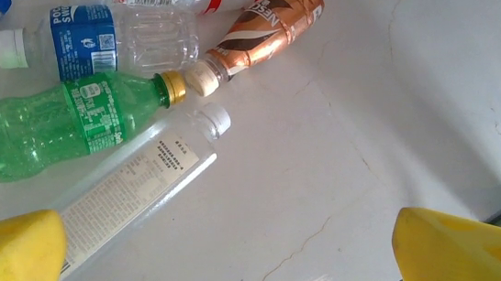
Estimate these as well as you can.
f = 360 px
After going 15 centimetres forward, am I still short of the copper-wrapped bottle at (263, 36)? yes
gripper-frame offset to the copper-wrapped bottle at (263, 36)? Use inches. right by 1.4, down by 1.1 and forward by 10.6
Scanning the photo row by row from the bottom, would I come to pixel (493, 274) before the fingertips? yes
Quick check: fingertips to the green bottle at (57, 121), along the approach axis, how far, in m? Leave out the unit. 0.151
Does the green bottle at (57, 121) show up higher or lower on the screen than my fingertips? higher
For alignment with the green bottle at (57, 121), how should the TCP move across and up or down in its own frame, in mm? left by 120 and down by 56
